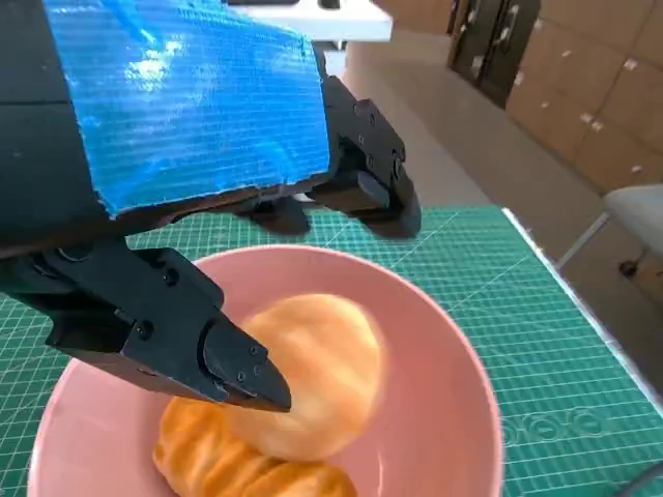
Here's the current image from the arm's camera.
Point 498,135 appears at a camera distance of 226 centimeters.
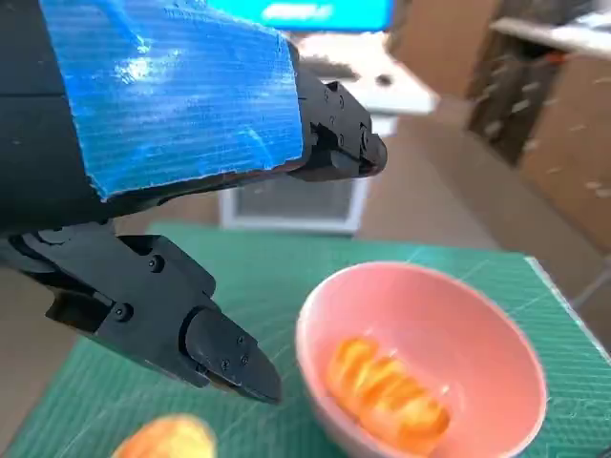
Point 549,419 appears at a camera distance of 35 centimeters.
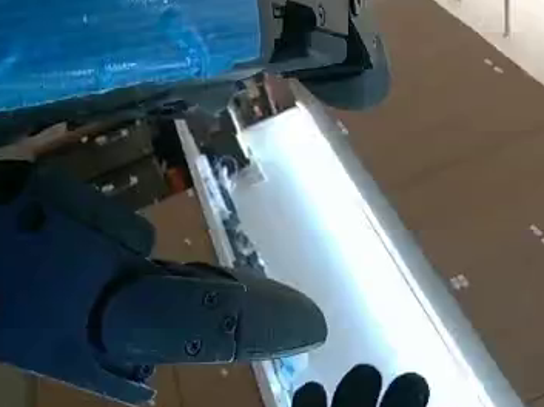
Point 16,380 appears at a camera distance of 213 centimeters.
